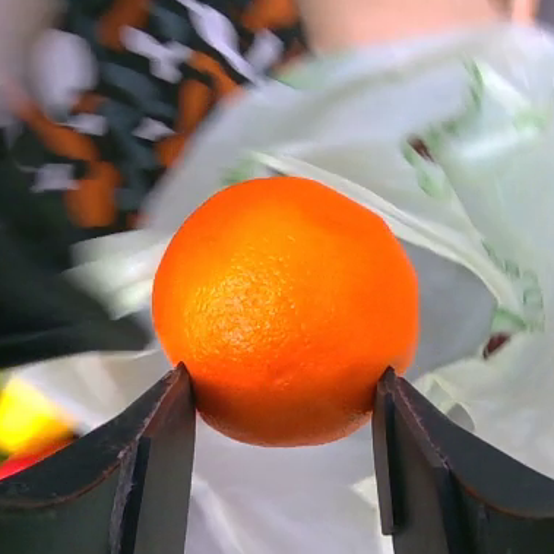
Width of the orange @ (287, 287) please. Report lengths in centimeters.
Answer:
6.3 centimetres.
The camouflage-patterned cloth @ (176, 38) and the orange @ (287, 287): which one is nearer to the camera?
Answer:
The orange.
